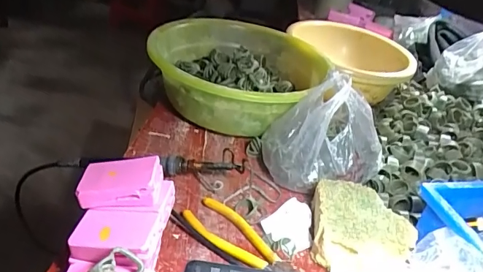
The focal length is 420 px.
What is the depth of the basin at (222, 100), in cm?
61.8
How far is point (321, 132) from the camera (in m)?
0.459
